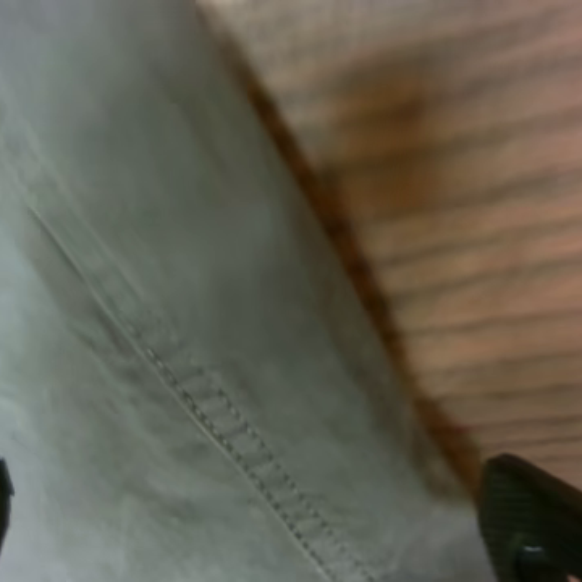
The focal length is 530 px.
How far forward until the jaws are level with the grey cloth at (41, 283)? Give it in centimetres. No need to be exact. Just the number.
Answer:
4
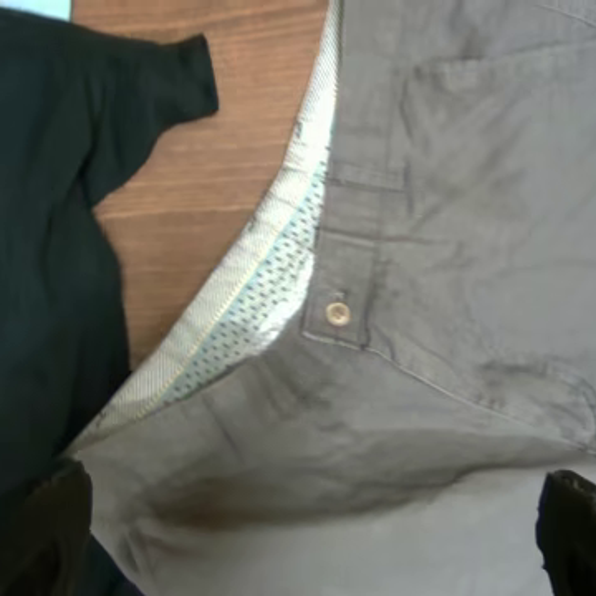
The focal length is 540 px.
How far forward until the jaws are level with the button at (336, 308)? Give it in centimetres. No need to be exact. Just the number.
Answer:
24
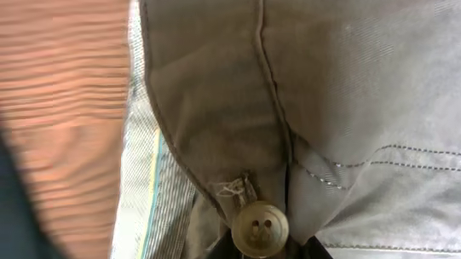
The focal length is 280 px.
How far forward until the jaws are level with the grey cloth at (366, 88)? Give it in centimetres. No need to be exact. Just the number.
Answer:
7
